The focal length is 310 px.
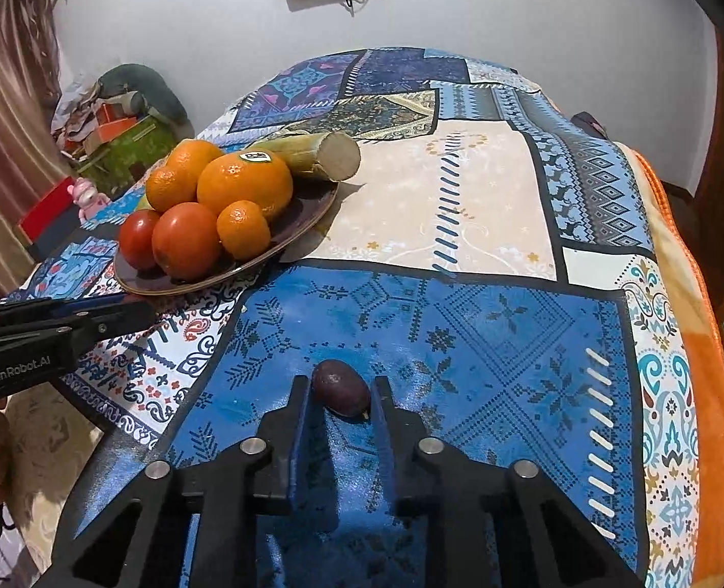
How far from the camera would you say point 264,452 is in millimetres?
71

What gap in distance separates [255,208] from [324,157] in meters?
0.060

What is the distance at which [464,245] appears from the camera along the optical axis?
0.169 meters

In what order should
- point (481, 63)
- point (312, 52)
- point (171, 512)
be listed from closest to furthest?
point (171, 512), point (481, 63), point (312, 52)

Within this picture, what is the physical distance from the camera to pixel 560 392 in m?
0.111

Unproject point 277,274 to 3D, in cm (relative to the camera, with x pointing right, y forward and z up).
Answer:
(-5.0, 18.1, 1.2)

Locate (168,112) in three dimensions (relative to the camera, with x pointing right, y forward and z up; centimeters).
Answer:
(-96.9, 119.4, 96.2)

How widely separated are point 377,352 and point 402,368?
0.013 meters

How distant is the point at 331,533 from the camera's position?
87mm

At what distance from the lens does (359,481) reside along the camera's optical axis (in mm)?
100

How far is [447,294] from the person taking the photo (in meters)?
0.151

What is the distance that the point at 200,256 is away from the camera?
0.533 ft

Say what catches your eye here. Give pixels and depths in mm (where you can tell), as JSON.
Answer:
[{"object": "plain pale wall", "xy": [448, 19]}, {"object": "patchwork blanket", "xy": [474, 217], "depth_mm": 180}]

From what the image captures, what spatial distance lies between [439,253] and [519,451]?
0.359 ft

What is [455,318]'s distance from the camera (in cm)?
14.3

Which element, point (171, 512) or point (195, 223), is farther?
point (195, 223)

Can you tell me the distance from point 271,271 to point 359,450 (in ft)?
0.389
